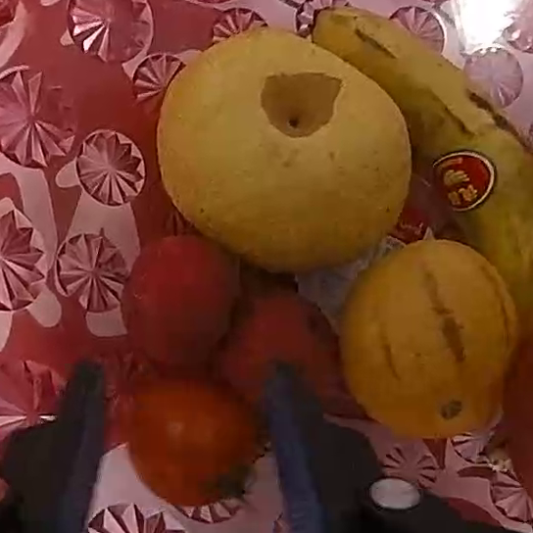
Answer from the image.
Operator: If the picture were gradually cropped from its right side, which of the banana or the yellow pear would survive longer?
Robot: the yellow pear
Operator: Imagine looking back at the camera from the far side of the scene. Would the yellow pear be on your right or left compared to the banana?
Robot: right
